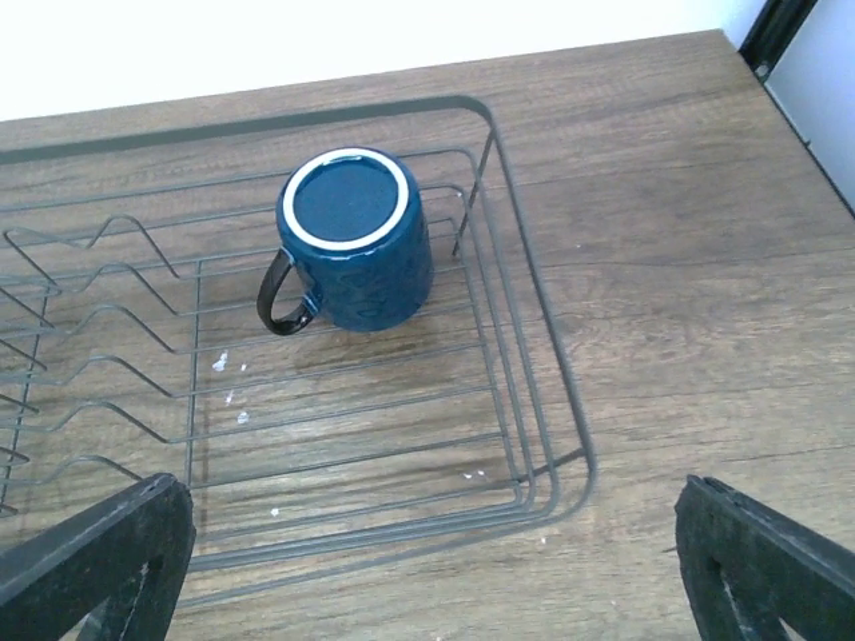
I need to move sideways to line up with the dish rack located at (x=334, y=450), and the move is 2.4 inches to the left.
The distance separating the blue mug located at (x=352, y=226) from the fingertips is 8.3 inches.
The forward offset of the dish rack located at (x=334, y=450) from the gripper's fingertips along the approach axis is 7.6 inches.
